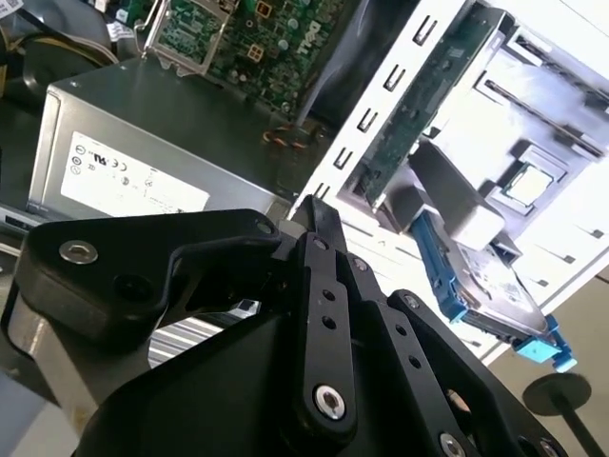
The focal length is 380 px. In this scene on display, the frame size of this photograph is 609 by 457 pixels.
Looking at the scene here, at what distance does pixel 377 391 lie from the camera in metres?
0.08

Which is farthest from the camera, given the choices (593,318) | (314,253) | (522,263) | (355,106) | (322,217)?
(593,318)

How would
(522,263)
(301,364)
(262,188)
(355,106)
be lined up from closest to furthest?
(301,364)
(355,106)
(262,188)
(522,263)

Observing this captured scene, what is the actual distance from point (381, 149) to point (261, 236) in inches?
9.50

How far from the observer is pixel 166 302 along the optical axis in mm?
72

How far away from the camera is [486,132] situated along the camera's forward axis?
0.35 meters

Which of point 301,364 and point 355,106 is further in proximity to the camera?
point 355,106

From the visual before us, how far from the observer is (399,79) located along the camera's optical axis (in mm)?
170

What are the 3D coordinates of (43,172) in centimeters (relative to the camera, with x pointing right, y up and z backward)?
(-14.9, 3.1, -21.3)

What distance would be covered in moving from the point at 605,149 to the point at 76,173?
1.376ft

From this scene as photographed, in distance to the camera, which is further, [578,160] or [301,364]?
[578,160]

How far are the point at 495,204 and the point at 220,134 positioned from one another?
11.18 inches

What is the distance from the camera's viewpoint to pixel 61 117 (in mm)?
196

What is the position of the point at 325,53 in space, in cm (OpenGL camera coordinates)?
(1.3, 10.6, -22.8)

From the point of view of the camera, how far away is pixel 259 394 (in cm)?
6.6

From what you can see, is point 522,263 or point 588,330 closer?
point 522,263

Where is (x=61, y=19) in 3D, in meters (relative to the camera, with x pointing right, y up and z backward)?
(-0.199, 0.171, -0.305)

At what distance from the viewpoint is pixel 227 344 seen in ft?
0.24

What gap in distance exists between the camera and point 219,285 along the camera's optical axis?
103mm

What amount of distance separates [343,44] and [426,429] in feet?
0.55

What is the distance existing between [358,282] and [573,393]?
7.463ft

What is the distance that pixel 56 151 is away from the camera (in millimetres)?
206

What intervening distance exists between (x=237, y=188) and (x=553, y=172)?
0.32 m
